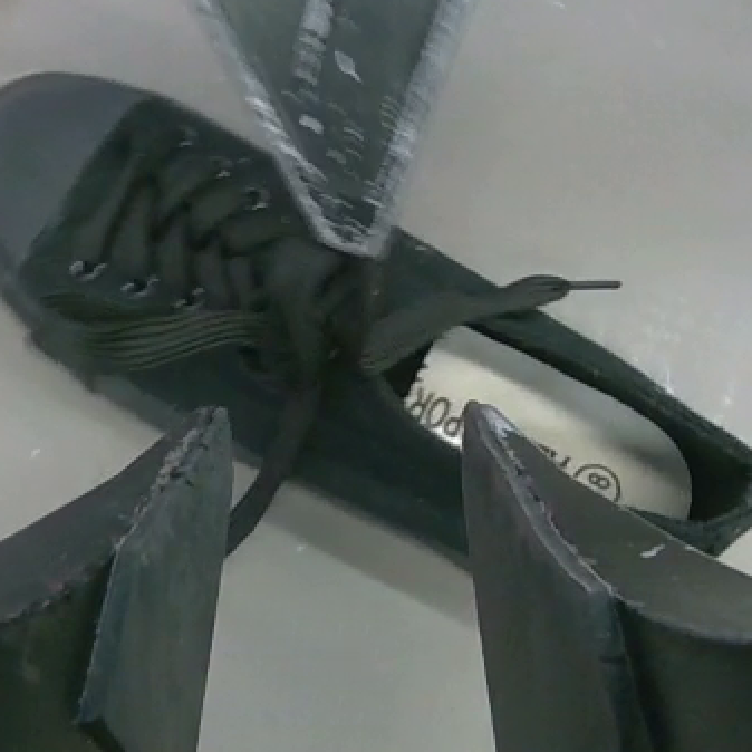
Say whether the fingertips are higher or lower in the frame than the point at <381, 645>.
Higher.
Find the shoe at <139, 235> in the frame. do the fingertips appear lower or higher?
Lower.
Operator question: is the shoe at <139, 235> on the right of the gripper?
No.
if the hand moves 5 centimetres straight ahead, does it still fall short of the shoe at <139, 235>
Yes.
